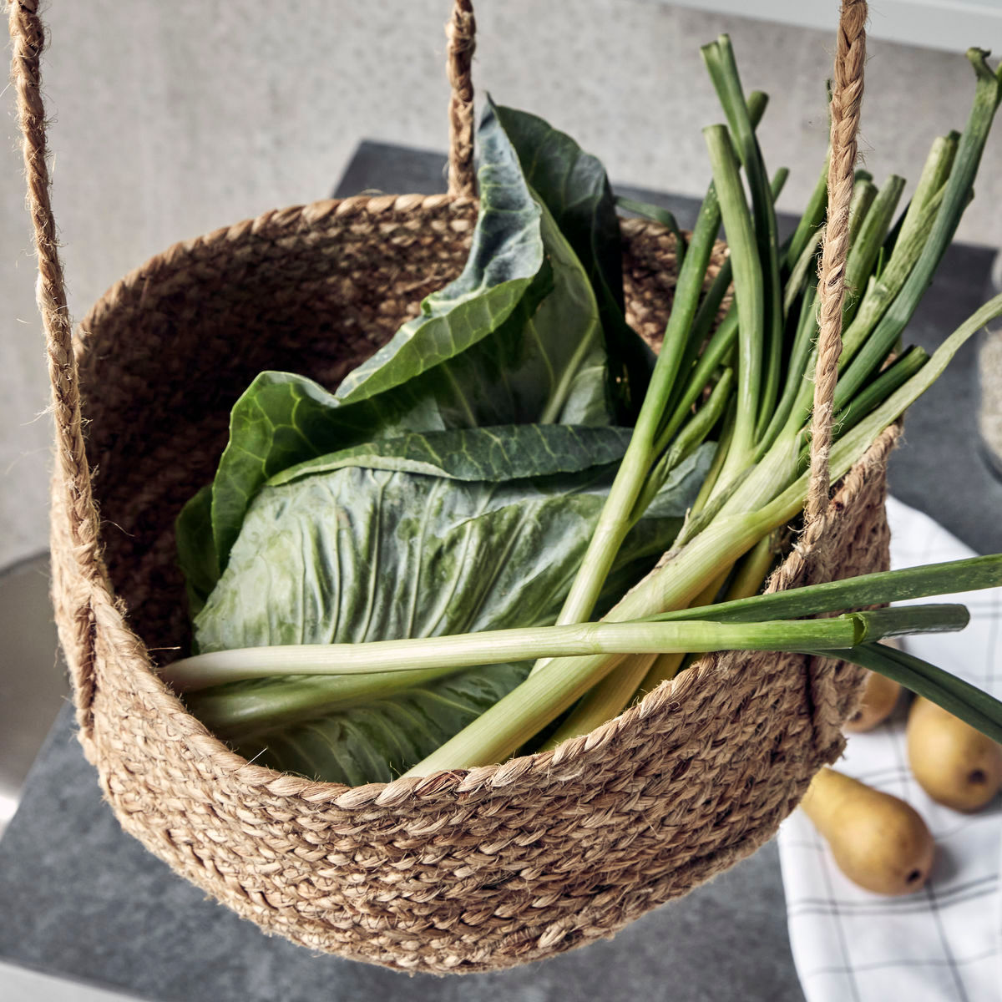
Do you know how wide the basket rim near (x=450, y=776) is? Measure in cm. Digits only.
Answer: 27.7
The basket rim near (x=450, y=776) is how far from the camera? Measure in cm. Digits only.
Answer: 51.7
